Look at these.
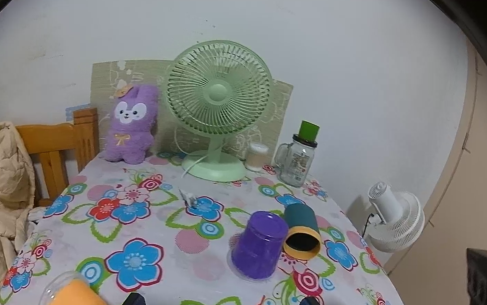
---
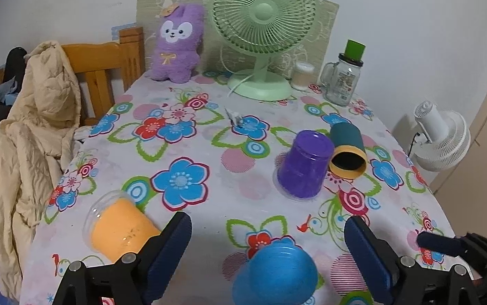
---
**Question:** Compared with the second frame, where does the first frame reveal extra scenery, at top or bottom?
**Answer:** top

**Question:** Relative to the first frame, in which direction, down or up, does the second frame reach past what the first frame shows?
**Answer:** down

